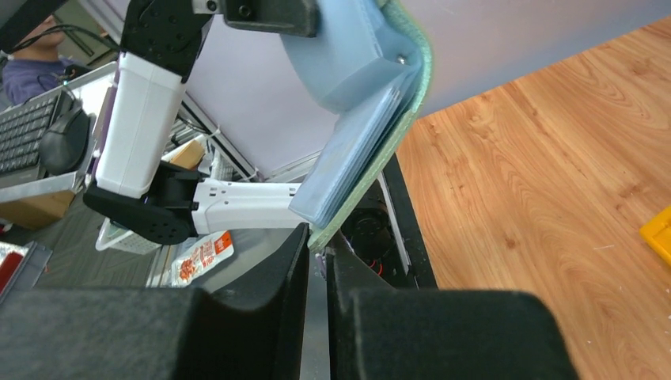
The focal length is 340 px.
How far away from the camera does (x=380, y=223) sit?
463 millimetres

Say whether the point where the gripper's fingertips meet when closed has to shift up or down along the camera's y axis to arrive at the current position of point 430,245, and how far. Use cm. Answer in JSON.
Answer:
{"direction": "down", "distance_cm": 7.0}

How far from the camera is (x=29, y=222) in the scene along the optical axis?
136.23 inches

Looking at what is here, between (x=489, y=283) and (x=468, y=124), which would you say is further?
(x=468, y=124)

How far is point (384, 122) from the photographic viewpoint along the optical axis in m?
0.112

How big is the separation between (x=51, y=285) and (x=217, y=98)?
299.4cm

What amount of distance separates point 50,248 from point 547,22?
4.014 m

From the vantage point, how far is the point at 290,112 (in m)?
0.727

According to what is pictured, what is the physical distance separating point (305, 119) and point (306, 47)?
590 millimetres

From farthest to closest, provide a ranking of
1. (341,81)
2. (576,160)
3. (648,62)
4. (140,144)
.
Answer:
(648,62) → (576,160) → (140,144) → (341,81)

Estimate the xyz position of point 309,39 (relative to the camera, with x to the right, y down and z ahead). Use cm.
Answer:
(-1.0, -6.8, 15.5)

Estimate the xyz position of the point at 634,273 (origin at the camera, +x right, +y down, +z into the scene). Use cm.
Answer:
(35.2, 10.0, 39.4)

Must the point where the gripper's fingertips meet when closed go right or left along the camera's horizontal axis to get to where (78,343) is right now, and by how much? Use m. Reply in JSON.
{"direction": "left", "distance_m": 0.017}

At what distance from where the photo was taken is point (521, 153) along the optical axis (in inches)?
22.18

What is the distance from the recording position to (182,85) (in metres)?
0.312

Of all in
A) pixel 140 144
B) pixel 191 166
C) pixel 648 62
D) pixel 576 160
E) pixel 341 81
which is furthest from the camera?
pixel 191 166

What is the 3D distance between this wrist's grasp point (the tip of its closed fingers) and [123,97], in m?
0.264

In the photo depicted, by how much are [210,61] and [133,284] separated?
211.3 centimetres

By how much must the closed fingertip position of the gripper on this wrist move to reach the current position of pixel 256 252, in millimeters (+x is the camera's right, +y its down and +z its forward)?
(-146, 109, 535)

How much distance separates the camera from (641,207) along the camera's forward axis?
17.07 inches

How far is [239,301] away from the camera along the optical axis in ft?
0.213

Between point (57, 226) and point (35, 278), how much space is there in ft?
2.276

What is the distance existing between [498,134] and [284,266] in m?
0.612

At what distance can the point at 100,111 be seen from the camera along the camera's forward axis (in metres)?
0.453

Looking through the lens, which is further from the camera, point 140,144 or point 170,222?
point 170,222

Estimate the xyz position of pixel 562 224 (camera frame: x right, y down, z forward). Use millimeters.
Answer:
(316, 50, 463)

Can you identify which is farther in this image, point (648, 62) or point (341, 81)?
point (648, 62)
